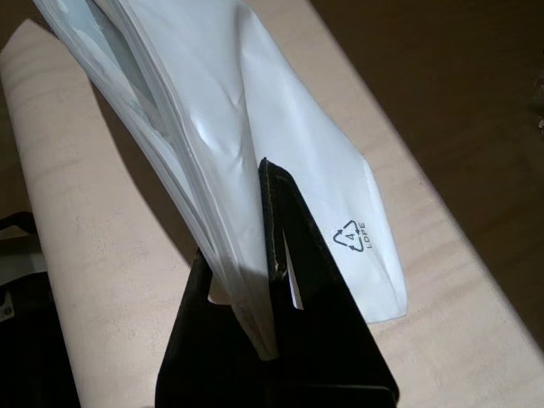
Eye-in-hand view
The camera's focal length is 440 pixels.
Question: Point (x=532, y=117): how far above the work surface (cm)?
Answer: Its height is 0.0 cm.

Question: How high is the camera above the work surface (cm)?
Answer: The camera is at 21.8 cm.

